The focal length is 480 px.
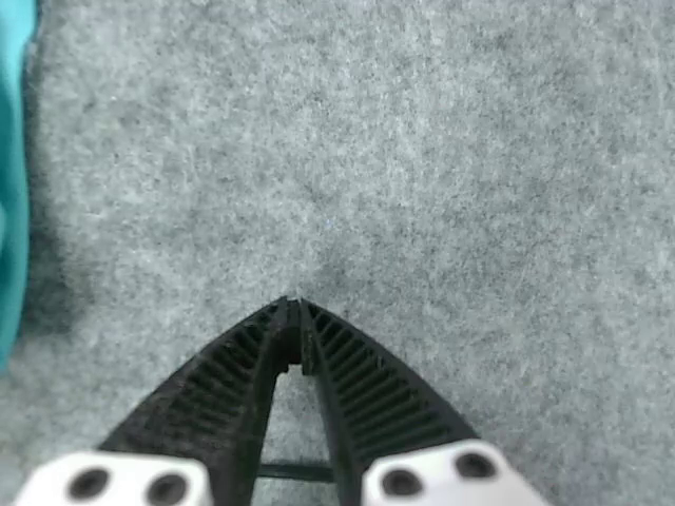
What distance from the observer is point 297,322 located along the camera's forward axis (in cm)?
12.5

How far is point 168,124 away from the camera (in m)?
0.146

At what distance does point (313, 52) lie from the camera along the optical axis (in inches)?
5.92

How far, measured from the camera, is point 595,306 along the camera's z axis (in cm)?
15.6

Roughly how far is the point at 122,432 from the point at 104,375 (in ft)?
0.189

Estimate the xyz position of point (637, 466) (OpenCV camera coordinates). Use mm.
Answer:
(99, 71, 155)

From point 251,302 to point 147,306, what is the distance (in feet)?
0.100

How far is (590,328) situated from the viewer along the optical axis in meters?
0.155

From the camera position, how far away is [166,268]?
0.144 metres

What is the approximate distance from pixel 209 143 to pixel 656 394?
0.539 feet

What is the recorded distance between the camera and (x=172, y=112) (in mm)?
146

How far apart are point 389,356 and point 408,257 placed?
5.0cm

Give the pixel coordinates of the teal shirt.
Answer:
(13,190)

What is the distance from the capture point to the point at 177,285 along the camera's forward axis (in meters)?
0.144

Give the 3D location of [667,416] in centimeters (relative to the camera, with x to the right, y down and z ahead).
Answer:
(11.0, 5.6, 15.6)
